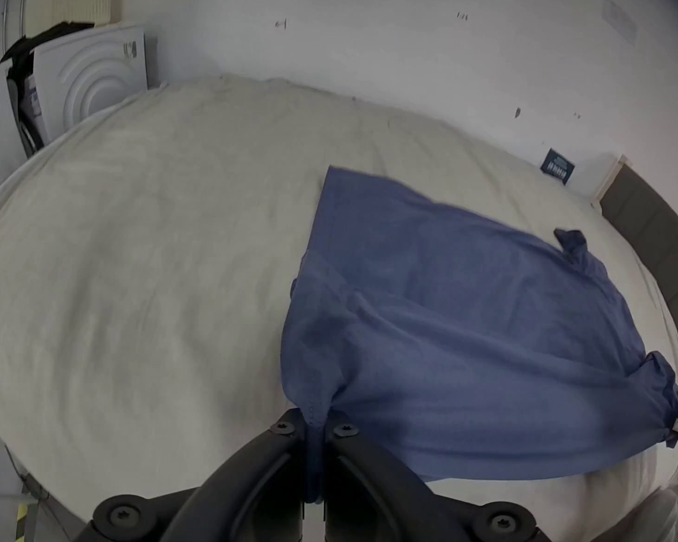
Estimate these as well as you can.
Q: Which one is closer up, pixel (x=144, y=142) or pixel (x=517, y=152)?
A. pixel (x=517, y=152) B. pixel (x=144, y=142)
A: B. pixel (x=144, y=142)
Q: Distance of pixel (x=132, y=264) from the lens?
A. 3.8 inches B. 7.6 inches C. 30.3 inches D. 15.1 inches
A: B. 7.6 inches
Q: Between pixel (x=257, y=459) and pixel (x=319, y=142), which is at greater depth?
A. pixel (x=257, y=459) B. pixel (x=319, y=142)
A: B. pixel (x=319, y=142)
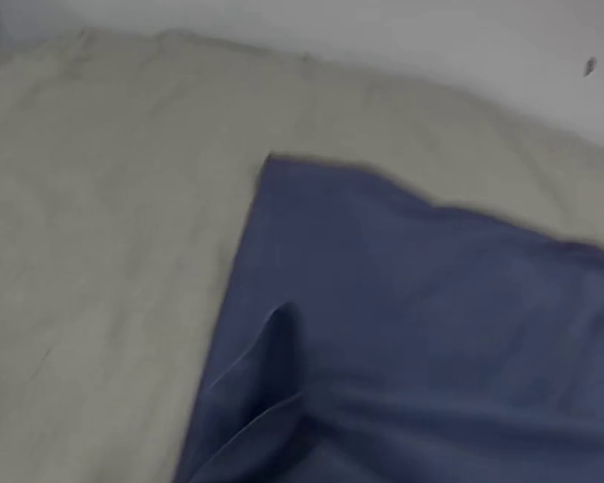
Q: Which one is closer up, pixel (x=294, y=95) or pixel (x=539, y=431)?
A. pixel (x=294, y=95) B. pixel (x=539, y=431)
A: B. pixel (x=539, y=431)
Q: Distance of pixel (x=584, y=276) from the lens?
A. 22.6 inches B. 12.9 inches
A: B. 12.9 inches
Q: Between pixel (x=304, y=112) and pixel (x=569, y=440), which is at greater depth?
A. pixel (x=569, y=440) B. pixel (x=304, y=112)
A: B. pixel (x=304, y=112)
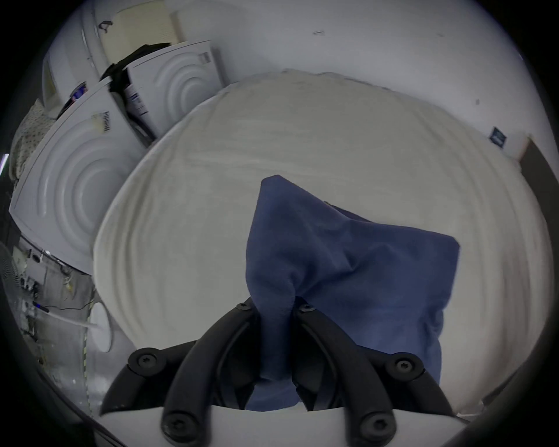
Q: Which one is closer up, pixel (x=291, y=152) or pixel (x=154, y=171)?
A. pixel (x=154, y=171) B. pixel (x=291, y=152)
A: B. pixel (x=291, y=152)
Q: Distance of pixel (x=392, y=177) from the lens?
A. 5.1 inches B. 8.6 inches
A: B. 8.6 inches
Q: Between pixel (x=418, y=238) and pixel (x=264, y=83), which is at greater depth?
A. pixel (x=418, y=238) B. pixel (x=264, y=83)
A: B. pixel (x=264, y=83)
